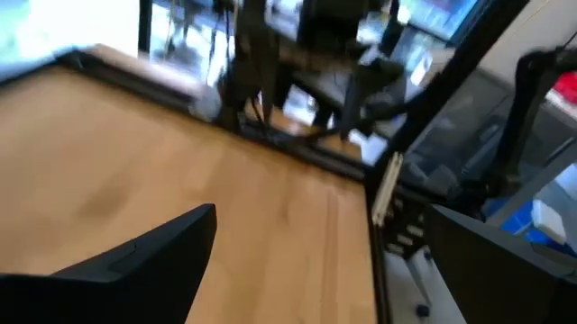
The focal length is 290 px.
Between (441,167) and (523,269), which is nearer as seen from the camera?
(523,269)

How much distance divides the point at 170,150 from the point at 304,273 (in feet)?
1.08

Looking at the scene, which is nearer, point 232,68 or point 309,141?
point 232,68

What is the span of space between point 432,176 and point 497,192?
54.1 cm

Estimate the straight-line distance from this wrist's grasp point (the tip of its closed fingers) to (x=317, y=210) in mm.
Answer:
474

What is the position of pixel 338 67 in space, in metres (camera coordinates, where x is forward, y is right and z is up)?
(0.313, 0.051, 0.105)

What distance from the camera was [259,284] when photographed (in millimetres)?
422

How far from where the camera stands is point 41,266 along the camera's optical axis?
1.118ft

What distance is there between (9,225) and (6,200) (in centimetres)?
4.3

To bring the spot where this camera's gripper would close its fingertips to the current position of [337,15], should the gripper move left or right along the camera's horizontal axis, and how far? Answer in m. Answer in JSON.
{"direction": "right", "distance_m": 0.033}

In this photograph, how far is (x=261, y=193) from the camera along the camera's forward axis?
21.79 inches

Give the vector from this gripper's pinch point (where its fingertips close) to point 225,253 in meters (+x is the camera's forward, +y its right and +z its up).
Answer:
(0.329, -0.108, -0.114)

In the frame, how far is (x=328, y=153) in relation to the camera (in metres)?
0.71

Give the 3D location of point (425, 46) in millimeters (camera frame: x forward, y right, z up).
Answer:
(3314, 1533, 1361)

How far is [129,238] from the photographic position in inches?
15.87

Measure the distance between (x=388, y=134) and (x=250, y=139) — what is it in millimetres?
377

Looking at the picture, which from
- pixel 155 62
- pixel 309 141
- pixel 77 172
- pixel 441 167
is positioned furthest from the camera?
pixel 441 167

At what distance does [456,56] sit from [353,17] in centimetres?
31.9

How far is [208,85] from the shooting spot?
735 millimetres

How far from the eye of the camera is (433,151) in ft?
4.34

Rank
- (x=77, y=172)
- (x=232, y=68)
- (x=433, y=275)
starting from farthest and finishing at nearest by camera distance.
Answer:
1. (x=433, y=275)
2. (x=232, y=68)
3. (x=77, y=172)

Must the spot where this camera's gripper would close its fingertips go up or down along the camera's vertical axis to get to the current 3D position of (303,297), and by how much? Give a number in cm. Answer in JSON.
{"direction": "down", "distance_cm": 17.8}

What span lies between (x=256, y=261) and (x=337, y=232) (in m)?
0.18

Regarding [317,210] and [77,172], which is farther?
[317,210]

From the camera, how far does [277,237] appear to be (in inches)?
19.48

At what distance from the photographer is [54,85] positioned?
564mm

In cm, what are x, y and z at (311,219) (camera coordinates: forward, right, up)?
(55.4, 3.9, -10.3)
